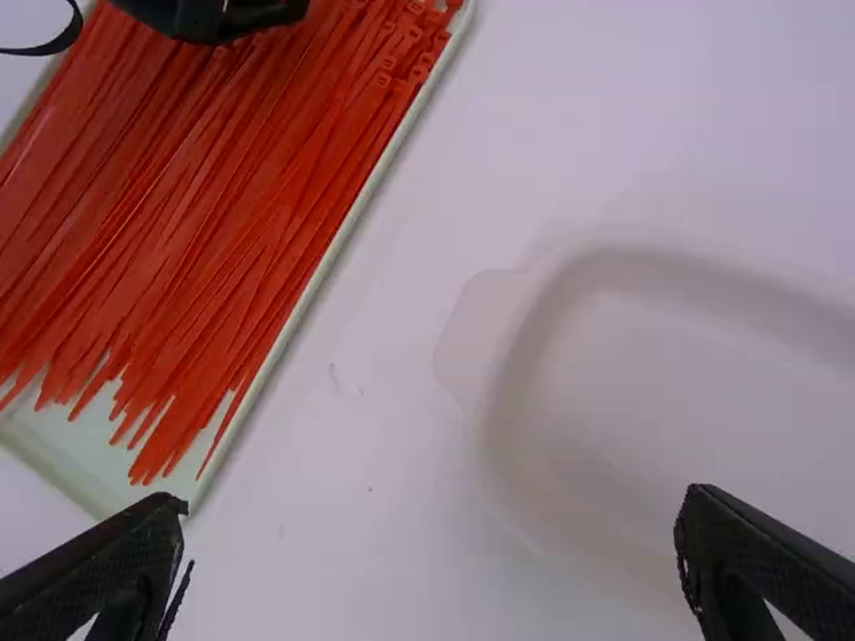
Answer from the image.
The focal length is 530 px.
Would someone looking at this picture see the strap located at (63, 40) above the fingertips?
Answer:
Yes.
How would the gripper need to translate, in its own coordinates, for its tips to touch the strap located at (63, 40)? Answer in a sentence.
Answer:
In gripper coordinates, the offset from the fingertips to the strap located at (63, 40) is 25.8 centimeters to the left, 9.4 centimeters up and 34.2 centimeters forward.
